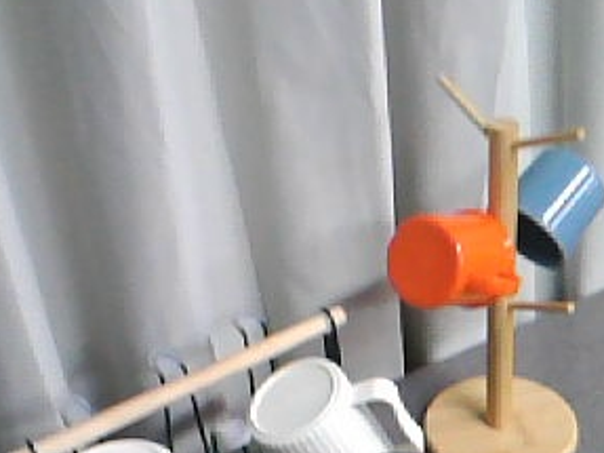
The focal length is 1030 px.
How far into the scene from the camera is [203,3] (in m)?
0.741

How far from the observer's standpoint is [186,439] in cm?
75.8

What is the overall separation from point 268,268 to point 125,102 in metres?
0.208

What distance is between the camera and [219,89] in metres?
0.783

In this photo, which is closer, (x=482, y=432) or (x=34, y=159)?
(x=34, y=159)

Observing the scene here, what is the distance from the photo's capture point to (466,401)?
0.915 metres

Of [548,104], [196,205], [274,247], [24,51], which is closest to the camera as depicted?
[24,51]

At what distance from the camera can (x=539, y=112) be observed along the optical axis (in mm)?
913

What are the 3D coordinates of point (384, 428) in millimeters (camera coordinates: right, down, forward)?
(59, 147, 742)

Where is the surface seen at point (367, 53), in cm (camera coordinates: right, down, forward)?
(5.0, -13.0, 78.5)

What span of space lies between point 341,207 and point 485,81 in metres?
0.156

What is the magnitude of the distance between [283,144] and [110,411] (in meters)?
0.241

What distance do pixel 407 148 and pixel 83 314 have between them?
0.294 metres

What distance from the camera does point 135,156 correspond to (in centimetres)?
73.6

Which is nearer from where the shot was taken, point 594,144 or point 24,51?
point 24,51

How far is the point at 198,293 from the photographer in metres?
0.811

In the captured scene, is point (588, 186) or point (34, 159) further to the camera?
point (588, 186)

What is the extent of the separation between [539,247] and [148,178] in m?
0.307

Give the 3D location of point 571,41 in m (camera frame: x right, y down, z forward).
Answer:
(0.235, -0.162, 0.891)

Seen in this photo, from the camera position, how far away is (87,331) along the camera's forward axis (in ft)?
2.716

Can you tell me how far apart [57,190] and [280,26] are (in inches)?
7.84

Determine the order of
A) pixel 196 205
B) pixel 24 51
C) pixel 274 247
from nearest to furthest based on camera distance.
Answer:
pixel 24 51, pixel 196 205, pixel 274 247

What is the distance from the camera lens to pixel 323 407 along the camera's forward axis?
0.698 metres
